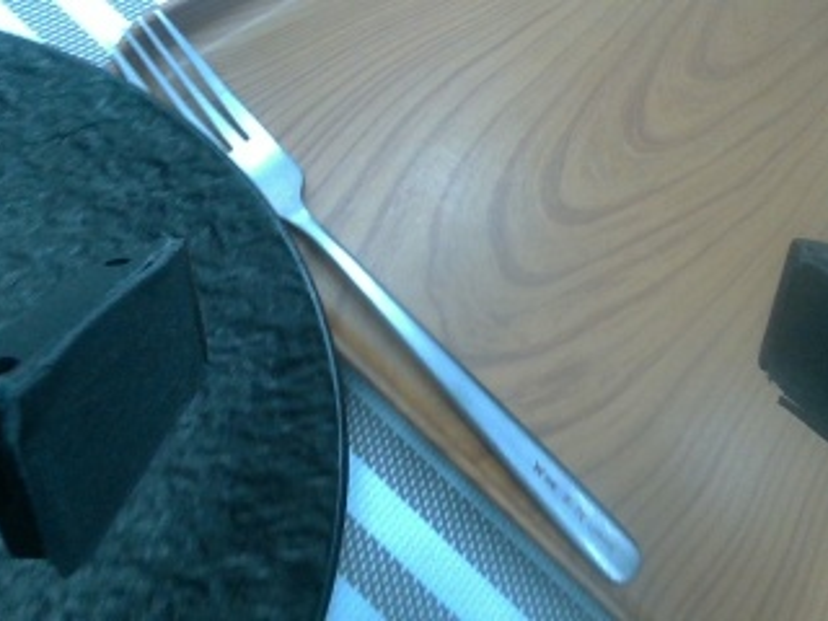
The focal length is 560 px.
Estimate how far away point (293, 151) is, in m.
0.16
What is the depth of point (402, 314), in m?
0.15
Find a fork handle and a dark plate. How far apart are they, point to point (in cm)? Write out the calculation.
Fork handle: pixel (575, 511), depth ~ 14.3 cm
Dark plate: pixel (53, 172), depth ~ 13.4 cm
Gap in the image plane ~ 15.3 cm
Depth gap = 14.3 - 13.4 = 0.9 cm
Distance = sqrt(gap in the image plane**2 + depth gap**2) = sqrt(15.3**2 + 0.9**2) = 15.3 cm
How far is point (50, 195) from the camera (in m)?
0.13
